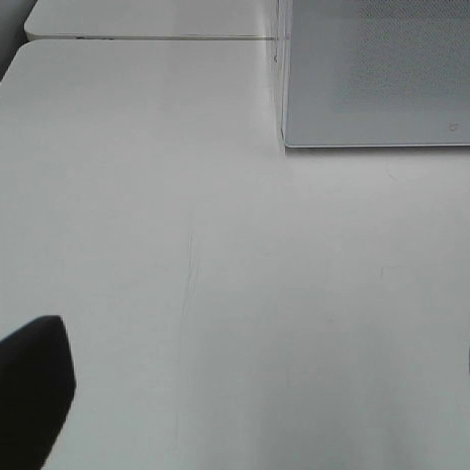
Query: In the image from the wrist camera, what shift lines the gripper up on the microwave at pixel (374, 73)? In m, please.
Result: Right: 0.099 m; up: 0.035 m.
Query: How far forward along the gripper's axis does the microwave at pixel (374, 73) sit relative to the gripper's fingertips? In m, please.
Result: 0.387 m.
